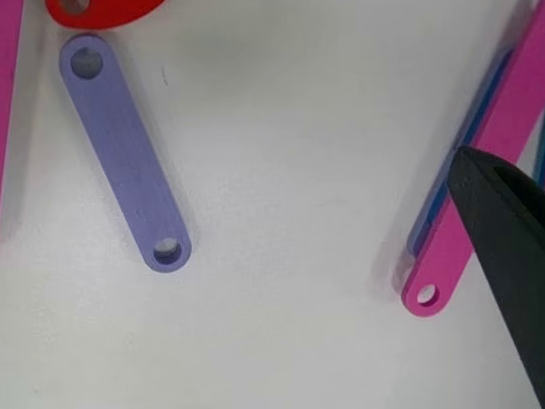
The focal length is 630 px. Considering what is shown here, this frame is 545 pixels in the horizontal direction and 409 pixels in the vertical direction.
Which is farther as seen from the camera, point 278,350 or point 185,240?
point 278,350

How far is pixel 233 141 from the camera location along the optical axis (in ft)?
0.723

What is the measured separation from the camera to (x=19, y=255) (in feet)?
0.679

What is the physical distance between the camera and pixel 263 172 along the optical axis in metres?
0.228

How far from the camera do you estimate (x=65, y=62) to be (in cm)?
18.7

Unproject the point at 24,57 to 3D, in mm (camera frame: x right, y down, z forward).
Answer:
(-78, -46, 187)

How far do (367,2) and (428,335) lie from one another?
0.140m

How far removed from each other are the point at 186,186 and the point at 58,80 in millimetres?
57

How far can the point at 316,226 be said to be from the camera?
0.243m

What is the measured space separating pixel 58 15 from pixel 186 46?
0.043 metres

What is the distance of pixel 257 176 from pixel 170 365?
0.266 ft

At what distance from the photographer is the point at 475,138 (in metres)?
0.242

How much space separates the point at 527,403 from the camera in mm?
311

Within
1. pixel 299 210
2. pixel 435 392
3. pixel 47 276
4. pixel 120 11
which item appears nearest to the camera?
pixel 120 11

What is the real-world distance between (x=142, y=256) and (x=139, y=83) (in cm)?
6.1

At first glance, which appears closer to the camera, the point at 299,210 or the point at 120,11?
the point at 120,11

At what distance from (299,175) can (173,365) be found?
87mm

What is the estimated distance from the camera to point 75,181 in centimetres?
20.5

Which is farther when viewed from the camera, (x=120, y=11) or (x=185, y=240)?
(x=185, y=240)

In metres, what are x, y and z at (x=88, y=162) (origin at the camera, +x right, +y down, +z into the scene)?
(-0.062, -0.014, 0.205)

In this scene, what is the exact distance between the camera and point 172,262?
0.727ft

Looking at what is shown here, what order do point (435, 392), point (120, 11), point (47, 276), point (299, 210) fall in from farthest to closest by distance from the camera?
1. point (435, 392)
2. point (299, 210)
3. point (47, 276)
4. point (120, 11)

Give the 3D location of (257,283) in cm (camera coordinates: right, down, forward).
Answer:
(-0.7, 3.0, 24.2)
